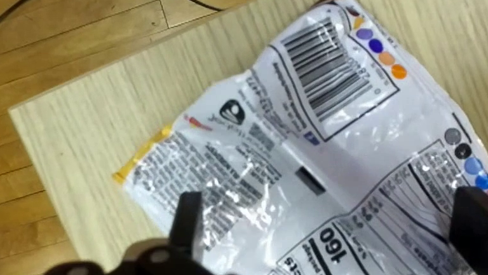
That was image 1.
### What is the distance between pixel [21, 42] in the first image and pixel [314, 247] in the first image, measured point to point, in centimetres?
About 95.2 centimetres apart.

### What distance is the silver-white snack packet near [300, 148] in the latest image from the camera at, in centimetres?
Depth: 15.6 centimetres.

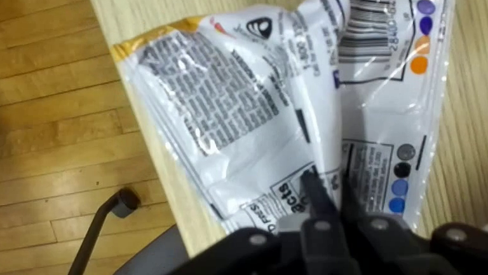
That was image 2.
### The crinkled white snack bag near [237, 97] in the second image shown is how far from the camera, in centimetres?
Close to 15.0 centimetres.

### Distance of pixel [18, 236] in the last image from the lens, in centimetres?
It's roughly 114.5 centimetres from the lens.

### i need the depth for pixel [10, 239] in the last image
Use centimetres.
It's roughly 114.9 centimetres from the lens.

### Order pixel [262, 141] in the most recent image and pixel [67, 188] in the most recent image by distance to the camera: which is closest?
Pixel [262, 141] in the most recent image, it seems.

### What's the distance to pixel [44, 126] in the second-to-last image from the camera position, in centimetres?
Depth: 20.4 centimetres.

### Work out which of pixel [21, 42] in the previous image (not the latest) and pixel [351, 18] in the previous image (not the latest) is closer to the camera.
Should be pixel [351, 18] in the previous image (not the latest).

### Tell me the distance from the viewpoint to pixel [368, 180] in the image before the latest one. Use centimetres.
Roughly 15.5 centimetres.

